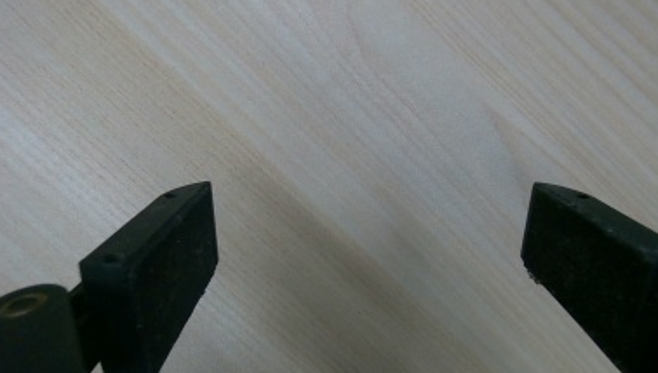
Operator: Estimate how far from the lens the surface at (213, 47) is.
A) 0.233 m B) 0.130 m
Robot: B
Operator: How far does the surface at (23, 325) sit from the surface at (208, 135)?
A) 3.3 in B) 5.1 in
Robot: A
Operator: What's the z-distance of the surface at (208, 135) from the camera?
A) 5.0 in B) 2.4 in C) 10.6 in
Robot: A
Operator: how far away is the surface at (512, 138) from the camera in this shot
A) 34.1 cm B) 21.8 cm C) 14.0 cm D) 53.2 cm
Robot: C
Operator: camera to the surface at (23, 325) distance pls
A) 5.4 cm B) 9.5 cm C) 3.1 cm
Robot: A
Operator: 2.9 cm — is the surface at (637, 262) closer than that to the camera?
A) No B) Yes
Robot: A
